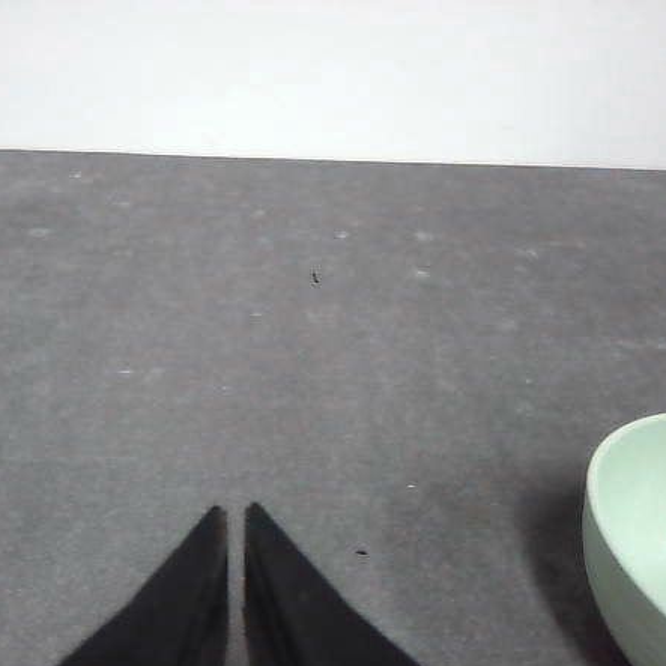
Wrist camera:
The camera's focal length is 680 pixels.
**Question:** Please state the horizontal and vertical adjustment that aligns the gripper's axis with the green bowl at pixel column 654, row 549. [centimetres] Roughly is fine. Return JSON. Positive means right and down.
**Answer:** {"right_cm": 16, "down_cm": 9}

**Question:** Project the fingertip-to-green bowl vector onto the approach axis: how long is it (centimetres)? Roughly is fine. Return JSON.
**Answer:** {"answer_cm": 11}

